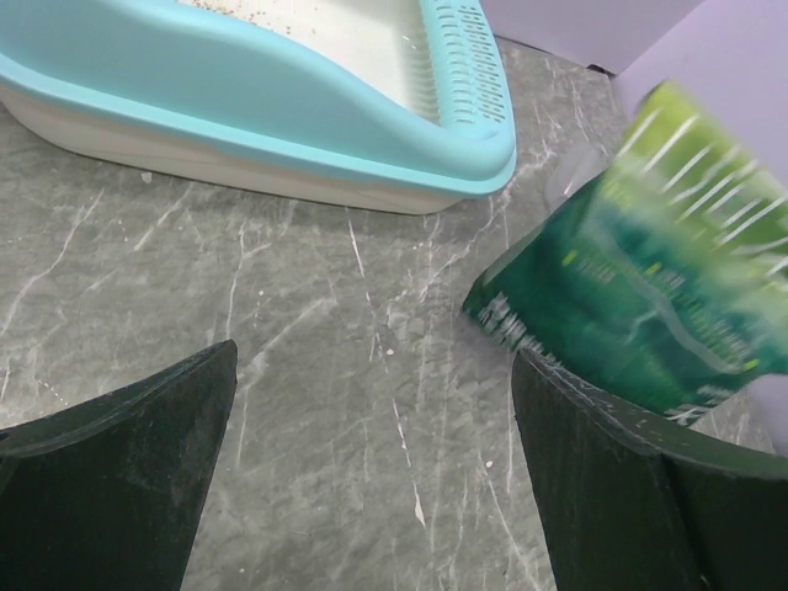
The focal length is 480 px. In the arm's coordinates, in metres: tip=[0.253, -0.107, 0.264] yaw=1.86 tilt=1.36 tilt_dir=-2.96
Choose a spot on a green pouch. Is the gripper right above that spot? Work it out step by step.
Green pouch: pixel (647, 289)
Spot straight below the gripper: (223, 455)
Offset right in the picture ≈ 0.224 m
Offset up in the picture ≈ 0.099 m
Picture right, in the arm's axes = (cos(yaw), sin(yaw)) = (cos(1.86), sin(1.86)) = (-0.285, 0.958)
Picture up, in the arm's axes = (-sin(yaw), cos(yaw)) = (-0.958, -0.285)
Move = offset right · picture right + offset up · picture up = 0.224 · (-0.285, 0.958) + 0.099 · (-0.958, -0.285) = (-0.159, 0.186) m
Goal = tip + move = (0.253, -0.107) + (-0.159, 0.186) = (0.094, 0.079) m
Length of the move = √((-0.159)² + 0.186²) = 0.245 m
Lined up (within 0.02 m)? 0.245 ≥ 0.02, so no
